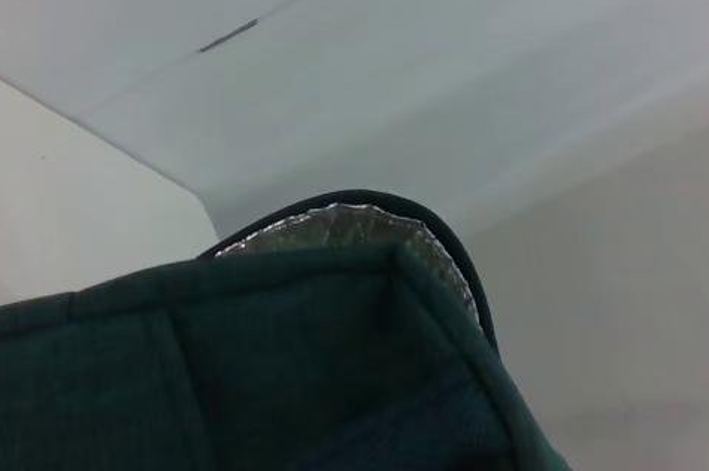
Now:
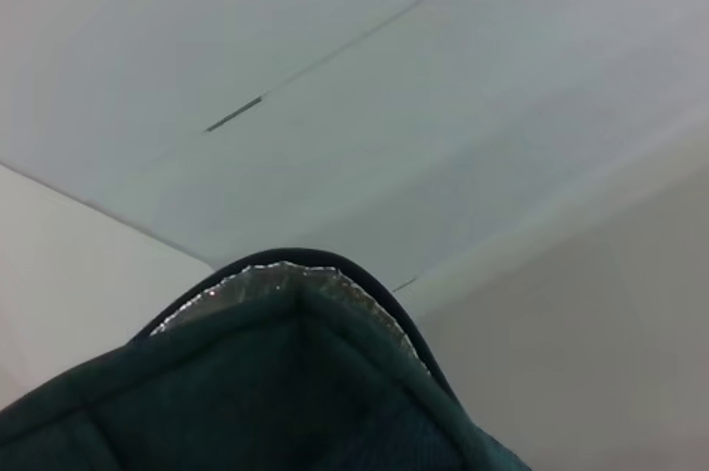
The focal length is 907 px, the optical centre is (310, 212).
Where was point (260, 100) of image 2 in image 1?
[255, 23]
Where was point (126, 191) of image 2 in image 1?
[113, 110]
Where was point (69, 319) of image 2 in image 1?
[50, 234]
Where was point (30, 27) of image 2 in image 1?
out of view
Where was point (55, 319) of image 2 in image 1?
[36, 233]
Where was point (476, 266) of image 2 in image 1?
[463, 214]
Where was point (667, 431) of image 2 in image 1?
[640, 387]
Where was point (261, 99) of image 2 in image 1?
[257, 22]
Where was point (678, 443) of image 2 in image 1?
[649, 399]
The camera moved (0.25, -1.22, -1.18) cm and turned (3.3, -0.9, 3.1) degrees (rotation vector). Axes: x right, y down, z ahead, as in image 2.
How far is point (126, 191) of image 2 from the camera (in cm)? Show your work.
Same point in image 1: (113, 110)
Lens distortion: small
Without the rotation = (113, 110) rotated by (-3.3, 0.9, -3.1) degrees = (125, 173)
Disparity in y = 173 - 191 = -18 px
Pixels from centre = 173 - 212 = -39 px
Depth = (focal length * move down - pixels from centre * move ahead) / disparity = (907 * (-1.22) - (-39) * (-1.18)) / (-18) = (-1106.54 - 46.02) / (-18) = -1152.56 / (-18) = 64.0 cm
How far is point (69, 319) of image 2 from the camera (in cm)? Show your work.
Same point in image 1: (50, 234)
Lens distortion: small
Without the rotation = (50, 234) rotated by (-3.3, 0.9, -3.1) degrees = (67, 300)
Disparity in y = 300 - 319 = -19 px
Pixels from centre = 300 - 212 = 88 px
Depth = (focal length * move down - pixels from centre * move ahead) / disparity = (907 * (-1.22) - 88 * (-1.18)) / (-19) = (-1106.54 - (-103.84)) / (-19) = -1002.7 / (-19) = 52.8 cm
